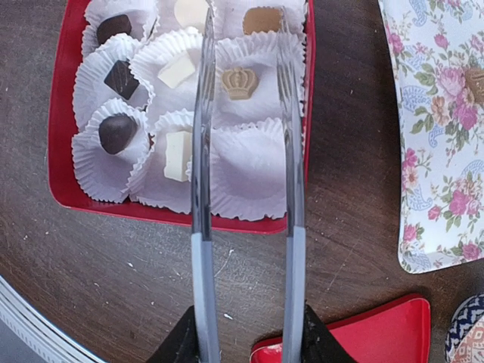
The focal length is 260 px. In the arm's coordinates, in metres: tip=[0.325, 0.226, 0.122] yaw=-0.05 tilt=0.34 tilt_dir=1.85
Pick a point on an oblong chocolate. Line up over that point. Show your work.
Oblong chocolate: pixel (118, 128)
Going straight down, the gripper lands at: (264, 235)
Error right in the picture ≈ -0.113 m
Error up in the picture ≈ 0.088 m
Picture right, in the arm's axes = (cos(yaw), sin(yaw)) = (cos(-0.05), sin(-0.05)) = (0.999, -0.050)
Picture up, in the arm's axes = (-sin(yaw), cos(yaw)) = (0.050, 0.999)
Move = error right · picture right + error up · picture up = -0.113 · (0.999, -0.050) + 0.088 · (0.050, 0.999) = (-0.108, 0.094) m
New position = tip + move = (0.325, 0.226) + (-0.108, 0.094) = (0.217, 0.320) m
Distance to move = √((-0.108)² + 0.094²) = 0.143 m
Already lined up (within 0.02 m)? 0.143 ≥ 0.02, so no
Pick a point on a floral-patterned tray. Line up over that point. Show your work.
Floral-patterned tray: pixel (434, 35)
Going straight down, the gripper lands at: (264, 235)
Error right in the picture ≈ 0.156 m
Error up in the picture ≈ 0.172 m
Picture right, in the arm's axes = (cos(yaw), sin(yaw)) = (cos(-0.05), sin(-0.05)) = (0.999, -0.050)
Picture up, in the arm's axes = (-sin(yaw), cos(yaw)) = (0.050, 0.999)
Move = error right · picture right + error up · picture up = 0.156 · (0.999, -0.050) + 0.172 · (0.050, 0.999) = (0.164, 0.164) m
New position = tip + move = (0.325, 0.226) + (0.164, 0.164) = (0.489, 0.390) m
Distance to move = √(0.164² + 0.164²) = 0.232 m
Already lined up (within 0.02 m)? 0.232 ≥ 0.02, so no
